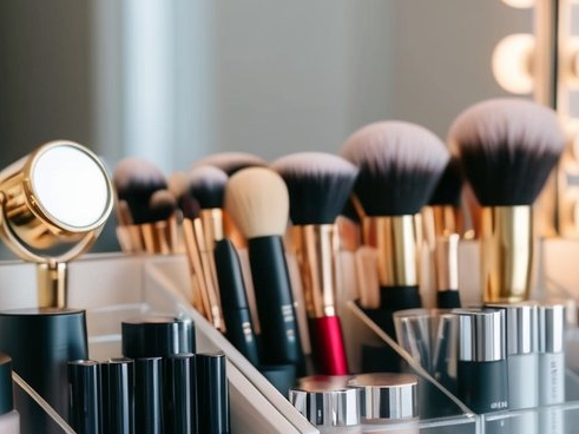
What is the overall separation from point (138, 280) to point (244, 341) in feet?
0.34

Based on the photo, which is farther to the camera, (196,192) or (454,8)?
(454,8)

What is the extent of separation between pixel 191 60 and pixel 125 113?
2.5 inches

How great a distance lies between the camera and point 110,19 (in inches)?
42.4

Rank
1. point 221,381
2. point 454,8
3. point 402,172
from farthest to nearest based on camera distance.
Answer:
point 454,8
point 402,172
point 221,381

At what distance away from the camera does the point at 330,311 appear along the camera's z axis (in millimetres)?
1024

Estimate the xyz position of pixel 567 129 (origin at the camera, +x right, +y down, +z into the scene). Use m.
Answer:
(0.22, -0.07, 1.33)

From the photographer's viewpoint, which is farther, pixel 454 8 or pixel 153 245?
pixel 454 8

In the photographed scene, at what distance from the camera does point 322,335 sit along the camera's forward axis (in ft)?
3.35

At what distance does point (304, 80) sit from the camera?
1175 mm

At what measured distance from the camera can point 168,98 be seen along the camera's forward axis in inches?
43.3

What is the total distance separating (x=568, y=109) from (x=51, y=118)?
0.47m

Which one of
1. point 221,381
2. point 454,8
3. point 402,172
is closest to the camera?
point 221,381

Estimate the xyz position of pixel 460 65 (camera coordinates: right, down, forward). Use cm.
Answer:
(13, -11, 126)

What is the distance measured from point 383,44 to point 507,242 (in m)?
0.20

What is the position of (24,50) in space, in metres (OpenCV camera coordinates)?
(-0.16, -0.10, 1.04)

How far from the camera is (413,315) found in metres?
1.02

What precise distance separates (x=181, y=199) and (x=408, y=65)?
11.3 inches

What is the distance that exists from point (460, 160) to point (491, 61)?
0.68 feet

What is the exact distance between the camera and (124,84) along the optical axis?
1082 mm

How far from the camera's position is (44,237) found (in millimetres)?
939

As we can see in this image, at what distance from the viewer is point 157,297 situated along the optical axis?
3.32 ft

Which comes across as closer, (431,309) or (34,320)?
(34,320)
